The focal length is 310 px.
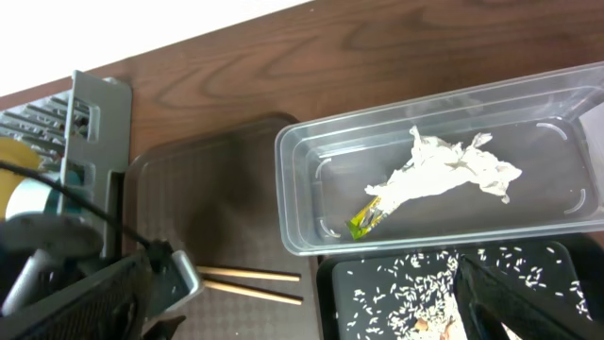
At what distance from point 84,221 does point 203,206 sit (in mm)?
165

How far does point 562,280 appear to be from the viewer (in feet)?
0.99

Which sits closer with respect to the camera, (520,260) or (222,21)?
(520,260)

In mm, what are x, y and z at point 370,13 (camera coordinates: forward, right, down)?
(437, 102, -222)

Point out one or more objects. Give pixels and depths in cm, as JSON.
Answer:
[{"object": "green-yellow wrapper", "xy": [366, 219], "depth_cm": 33.9}]

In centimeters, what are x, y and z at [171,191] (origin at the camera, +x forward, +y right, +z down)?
(47.3, -19.8, 3.5)

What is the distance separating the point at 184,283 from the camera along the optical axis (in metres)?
0.27

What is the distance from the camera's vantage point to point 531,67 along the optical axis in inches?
14.05

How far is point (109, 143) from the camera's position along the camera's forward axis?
1.592 ft

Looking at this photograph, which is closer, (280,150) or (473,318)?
(473,318)

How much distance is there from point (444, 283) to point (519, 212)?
0.363ft

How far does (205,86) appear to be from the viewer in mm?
499

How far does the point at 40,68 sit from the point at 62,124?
187 mm

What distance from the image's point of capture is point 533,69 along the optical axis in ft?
1.17

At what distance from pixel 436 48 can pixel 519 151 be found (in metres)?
0.16

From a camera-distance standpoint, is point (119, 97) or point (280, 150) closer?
point (280, 150)

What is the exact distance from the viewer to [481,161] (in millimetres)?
317

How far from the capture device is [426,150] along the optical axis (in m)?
0.32
